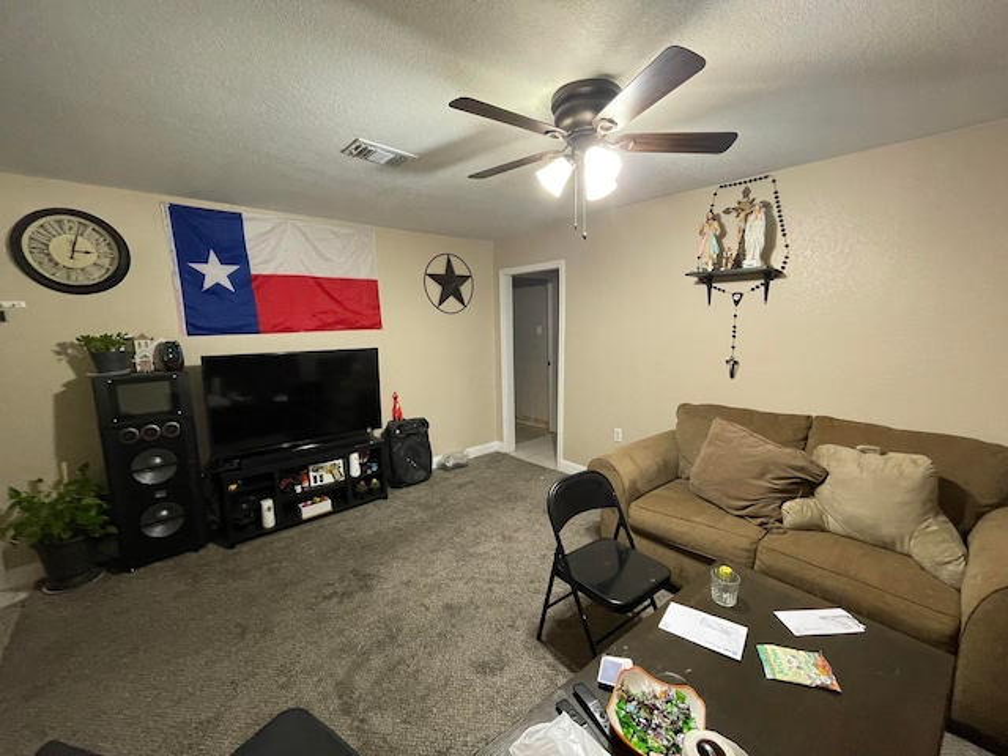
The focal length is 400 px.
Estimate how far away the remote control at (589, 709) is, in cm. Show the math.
Opposite edges: (573, 686), (609, 734)
True size across the view ≈ 15.6 cm
Apparent size = √((609 − 573)² + (734 − 686)²) = 60 px
Distance from the camera = focal length × true size ÷ apparent size = 400 × 15.6 ÷ 60 = 104.0 cm
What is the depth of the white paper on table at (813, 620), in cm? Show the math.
Opposite edges: (774, 612), (865, 630)
True size across the view ≈ 30.7 cm
Apparent size = √((865 − 774)² + (630 − 612)²) = 93 px
Distance from the camera = focal length × true size ÷ apparent size = 400 × 30.7 ÷ 93 = 132.0 cm
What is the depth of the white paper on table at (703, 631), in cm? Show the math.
Opposite edges: (663, 613), (745, 644)
True size across the view ≈ 28.4 cm
Apparent size = √((745 − 663)² + (644 − 613)²) = 88 px
Distance from the camera = focal length × true size ÷ apparent size = 400 × 28.4 ÷ 88 = 129.1 cm
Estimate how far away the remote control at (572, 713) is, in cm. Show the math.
Opposite edges: (555, 705), (587, 721)
True size across the view ≈ 9.1 cm
Apparent size = √((587 − 555)² + (721 − 705)²) = 36 px
Distance from the camera = focal length × true size ÷ apparent size = 400 × 9.1 ÷ 36 = 101.1 cm
